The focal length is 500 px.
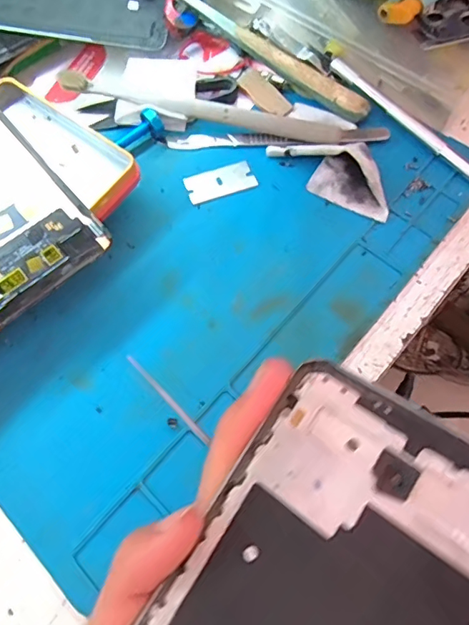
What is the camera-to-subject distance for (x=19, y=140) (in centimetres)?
24.6

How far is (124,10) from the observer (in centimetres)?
29.5

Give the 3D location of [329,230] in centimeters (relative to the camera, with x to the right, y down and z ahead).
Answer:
(5.1, -4.5, 26.7)

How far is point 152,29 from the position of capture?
0.962 feet

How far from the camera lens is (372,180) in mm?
265

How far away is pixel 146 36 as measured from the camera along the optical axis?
290 mm

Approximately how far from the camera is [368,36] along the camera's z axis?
0.300 m

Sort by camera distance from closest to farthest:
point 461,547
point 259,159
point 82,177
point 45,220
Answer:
point 461,547 < point 45,220 < point 82,177 < point 259,159

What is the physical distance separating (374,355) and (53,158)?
0.197 meters

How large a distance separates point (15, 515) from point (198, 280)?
131 millimetres

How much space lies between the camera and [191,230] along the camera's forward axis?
26.7 cm

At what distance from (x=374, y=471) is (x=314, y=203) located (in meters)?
0.174

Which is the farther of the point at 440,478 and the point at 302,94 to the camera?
the point at 302,94

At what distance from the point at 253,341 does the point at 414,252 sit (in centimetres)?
9.7

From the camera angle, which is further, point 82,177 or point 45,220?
point 82,177

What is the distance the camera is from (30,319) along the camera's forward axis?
0.817ft

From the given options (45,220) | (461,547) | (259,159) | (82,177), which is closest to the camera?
(461,547)

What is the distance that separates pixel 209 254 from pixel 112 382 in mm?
81

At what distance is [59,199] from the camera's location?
0.237 metres

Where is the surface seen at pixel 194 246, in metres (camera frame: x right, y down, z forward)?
(-0.022, -0.036, 0.263)

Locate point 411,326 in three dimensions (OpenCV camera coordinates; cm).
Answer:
(8.5, 0.6, 24.7)

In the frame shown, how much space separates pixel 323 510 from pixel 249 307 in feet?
0.424
